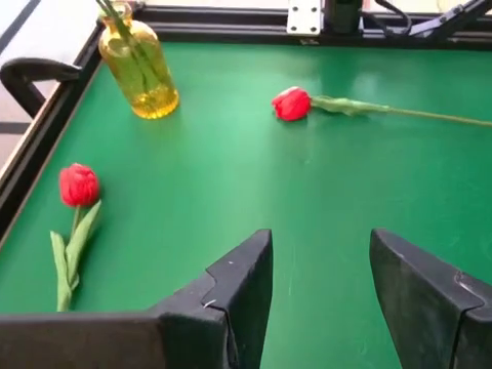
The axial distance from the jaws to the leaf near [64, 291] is 15 centimetres.
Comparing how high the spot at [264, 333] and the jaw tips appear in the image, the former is lower.
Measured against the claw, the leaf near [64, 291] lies left.
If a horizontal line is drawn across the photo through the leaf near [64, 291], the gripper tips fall above it.
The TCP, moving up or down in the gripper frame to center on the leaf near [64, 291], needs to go 14 centimetres down.
